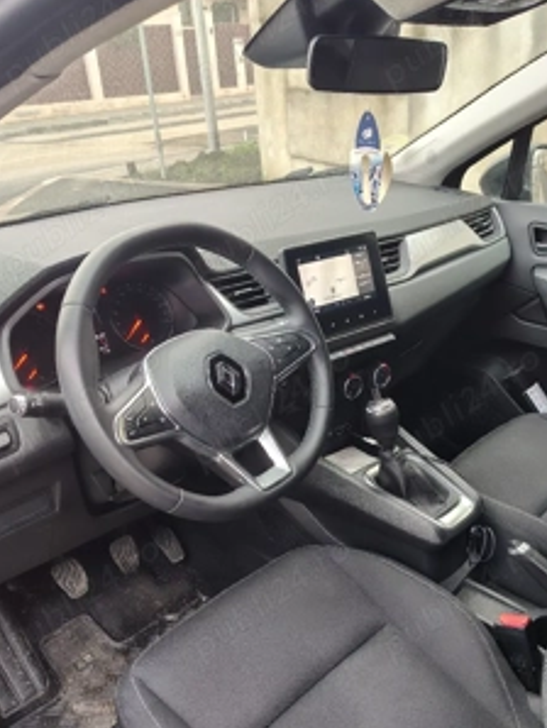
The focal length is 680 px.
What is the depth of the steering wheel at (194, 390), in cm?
83.0
